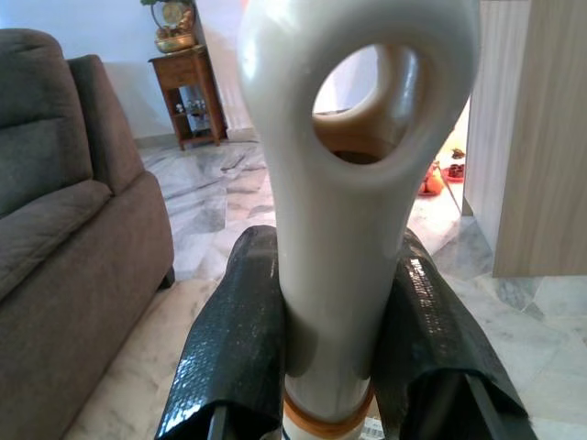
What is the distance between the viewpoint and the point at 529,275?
117.3 centimetres

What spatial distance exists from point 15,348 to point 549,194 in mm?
1353

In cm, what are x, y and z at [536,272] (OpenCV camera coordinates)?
(75.0, 16.4, 116.6)

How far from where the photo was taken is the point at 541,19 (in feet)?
2.706

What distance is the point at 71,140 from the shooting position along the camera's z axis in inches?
38.31

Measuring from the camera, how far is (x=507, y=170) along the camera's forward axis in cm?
100.9

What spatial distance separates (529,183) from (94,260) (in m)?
1.172

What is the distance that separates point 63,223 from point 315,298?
99.8 cm

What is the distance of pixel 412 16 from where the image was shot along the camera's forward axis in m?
0.063

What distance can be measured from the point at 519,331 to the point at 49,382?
1178 millimetres

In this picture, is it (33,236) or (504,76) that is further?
(504,76)

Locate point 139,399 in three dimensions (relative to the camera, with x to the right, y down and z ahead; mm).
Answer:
(-432, 493, 1027)

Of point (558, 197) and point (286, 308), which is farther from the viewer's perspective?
point (558, 197)

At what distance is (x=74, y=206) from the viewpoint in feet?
3.045

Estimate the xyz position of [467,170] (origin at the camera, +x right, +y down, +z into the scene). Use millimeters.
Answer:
(659, -191, 1438)

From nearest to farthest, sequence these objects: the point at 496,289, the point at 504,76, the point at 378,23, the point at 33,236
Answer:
1. the point at 378,23
2. the point at 33,236
3. the point at 504,76
4. the point at 496,289

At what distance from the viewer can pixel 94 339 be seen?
95.6 centimetres

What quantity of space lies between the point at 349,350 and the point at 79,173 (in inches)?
43.88

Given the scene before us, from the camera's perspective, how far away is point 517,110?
923mm

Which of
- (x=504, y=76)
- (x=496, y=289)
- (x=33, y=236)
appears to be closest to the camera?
(x=33, y=236)

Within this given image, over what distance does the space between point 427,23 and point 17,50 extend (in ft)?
3.733

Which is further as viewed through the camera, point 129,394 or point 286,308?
point 129,394

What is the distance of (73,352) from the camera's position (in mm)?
894
